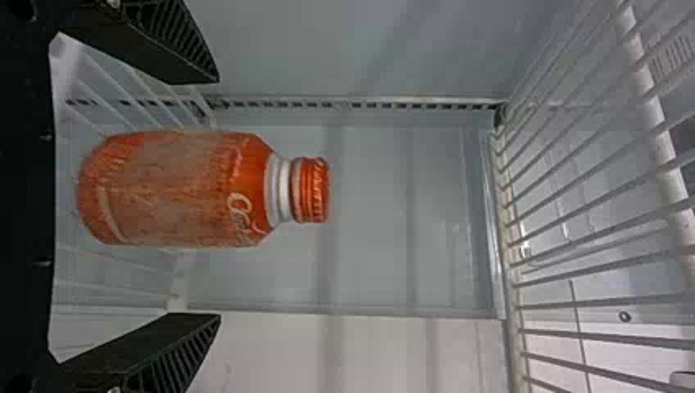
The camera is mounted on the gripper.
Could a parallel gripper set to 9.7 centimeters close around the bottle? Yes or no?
Yes
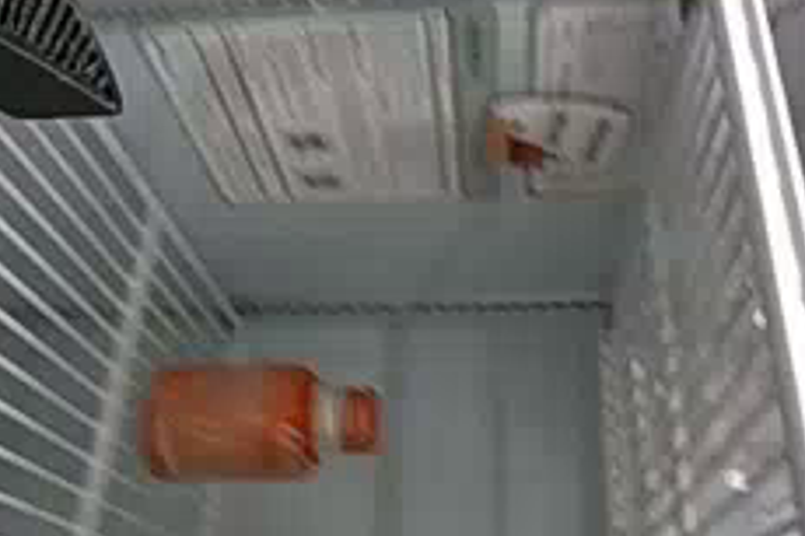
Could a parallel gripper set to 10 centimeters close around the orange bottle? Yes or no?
Yes
